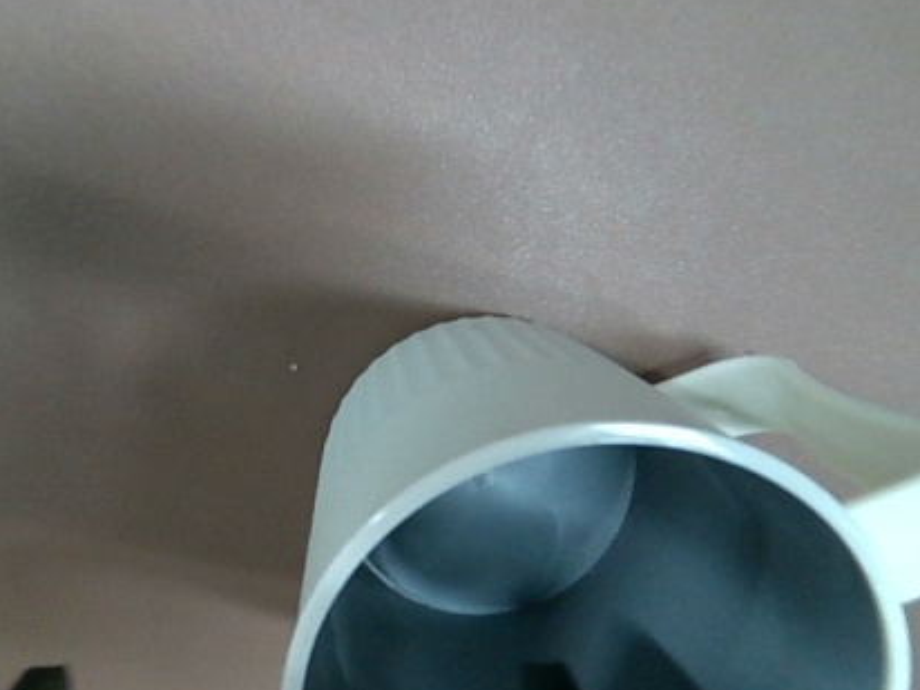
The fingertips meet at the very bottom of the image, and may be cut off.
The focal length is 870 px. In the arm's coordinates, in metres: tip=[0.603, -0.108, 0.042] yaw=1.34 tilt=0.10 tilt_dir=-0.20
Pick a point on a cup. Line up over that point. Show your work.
Cup: at (463, 432)
Where the gripper would land: (308, 581)
Offset right in the picture ≈ 0.025 m
Offset up in the picture ≈ 0.059 m
Picture right, in the arm's axes = (cos(yaw), sin(yaw)) = (cos(1.34), sin(1.34)) = (0.229, 0.973)
Picture up, in the arm's axes = (-sin(yaw), cos(yaw)) = (-0.973, 0.229)
Move = offset right · picture right + offset up · picture up = 0.025 · (0.229, 0.973) + 0.059 · (-0.973, 0.229) = (-0.052, 0.038) m
New position = tip + move = (0.603, -0.108) + (-0.052, 0.038) = (0.551, -0.070) m
Length of the move = √((-0.052)² + 0.038²) = 0.064 m
Lined up before the move (within 0.02 m)? 0.064 ≥ 0.02, so no
